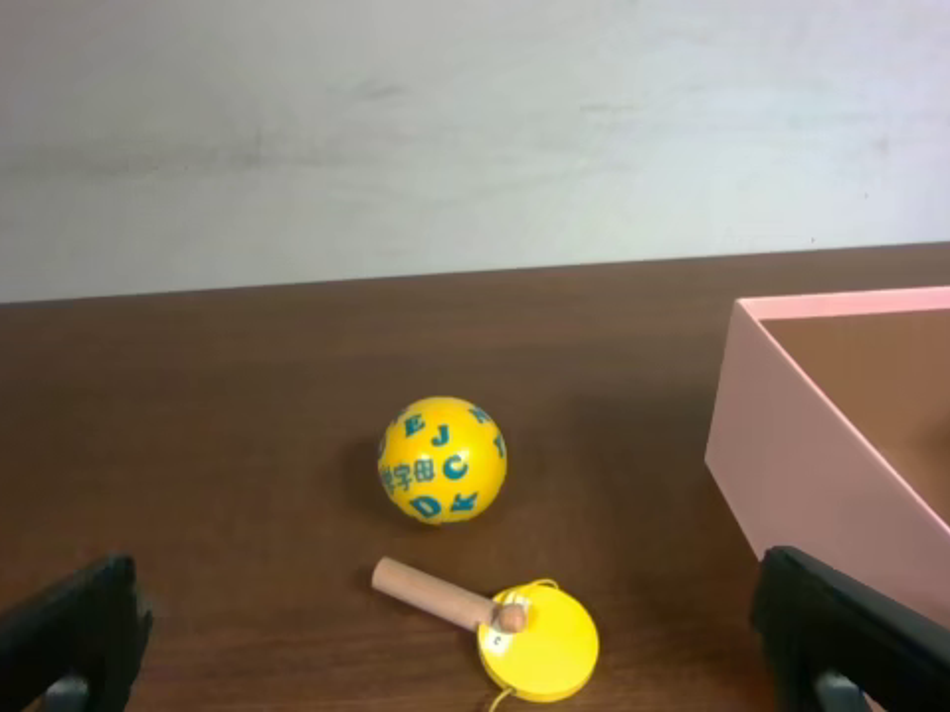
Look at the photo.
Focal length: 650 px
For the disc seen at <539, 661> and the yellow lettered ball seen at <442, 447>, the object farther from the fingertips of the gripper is the yellow lettered ball.
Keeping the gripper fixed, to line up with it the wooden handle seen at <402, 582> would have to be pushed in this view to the right.
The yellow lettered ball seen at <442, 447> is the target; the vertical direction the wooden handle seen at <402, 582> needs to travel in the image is up.
